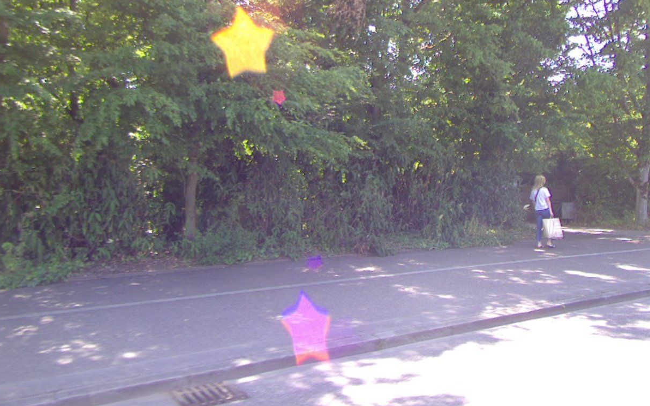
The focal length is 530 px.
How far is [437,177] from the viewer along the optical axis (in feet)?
51.3

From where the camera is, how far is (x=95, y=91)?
765 cm

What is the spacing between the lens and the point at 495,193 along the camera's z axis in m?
14.6

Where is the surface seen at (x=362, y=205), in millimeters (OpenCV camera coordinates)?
(766, 44, 10967)

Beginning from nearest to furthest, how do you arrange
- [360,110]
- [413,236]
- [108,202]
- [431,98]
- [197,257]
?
[108,202] < [197,257] < [413,236] < [360,110] < [431,98]

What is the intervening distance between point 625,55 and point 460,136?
4932 millimetres

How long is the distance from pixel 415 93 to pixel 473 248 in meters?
4.49

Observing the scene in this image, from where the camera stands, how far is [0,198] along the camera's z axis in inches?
351

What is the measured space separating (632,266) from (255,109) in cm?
730

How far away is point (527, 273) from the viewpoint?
358 inches

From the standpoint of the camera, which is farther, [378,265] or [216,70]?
[378,265]

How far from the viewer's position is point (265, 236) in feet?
34.2

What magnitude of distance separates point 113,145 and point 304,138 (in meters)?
3.06

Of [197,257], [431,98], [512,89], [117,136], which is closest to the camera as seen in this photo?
[117,136]

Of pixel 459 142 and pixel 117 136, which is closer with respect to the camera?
pixel 117 136

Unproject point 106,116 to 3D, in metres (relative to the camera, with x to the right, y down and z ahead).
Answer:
(-3.03, -1.15, 7.11)

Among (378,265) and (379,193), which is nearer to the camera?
(378,265)

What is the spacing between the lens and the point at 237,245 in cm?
979

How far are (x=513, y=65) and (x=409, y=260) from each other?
289 inches

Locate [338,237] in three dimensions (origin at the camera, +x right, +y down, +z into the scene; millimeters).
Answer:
(263, 670, 10978)

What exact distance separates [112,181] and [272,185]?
3.31m

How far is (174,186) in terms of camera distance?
11.6m

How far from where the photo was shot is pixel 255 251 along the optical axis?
968 cm
